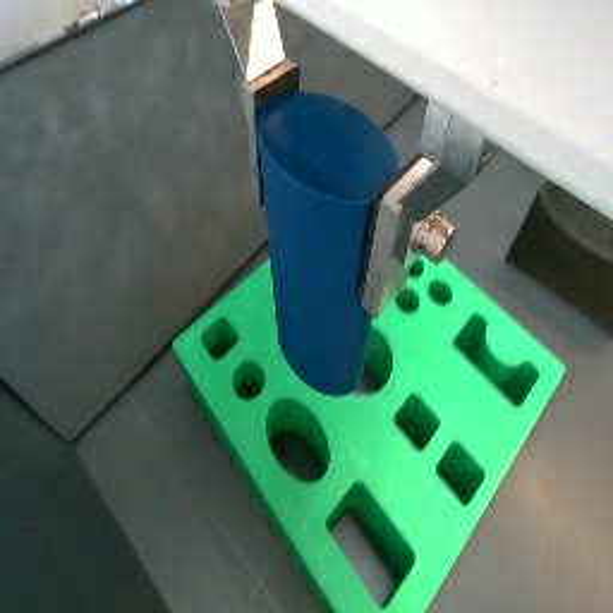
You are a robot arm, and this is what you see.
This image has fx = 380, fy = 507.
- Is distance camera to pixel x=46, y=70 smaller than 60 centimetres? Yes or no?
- yes
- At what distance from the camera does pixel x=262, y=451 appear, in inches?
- It's about 10.7 inches away.
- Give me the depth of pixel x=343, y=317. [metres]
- Its depth is about 0.154 metres.
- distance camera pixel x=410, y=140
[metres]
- Estimated at 0.519 metres.
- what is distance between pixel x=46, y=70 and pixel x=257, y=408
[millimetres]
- Roughly 270 millimetres.
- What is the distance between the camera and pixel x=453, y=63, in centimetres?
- Roughly 7.1 centimetres.
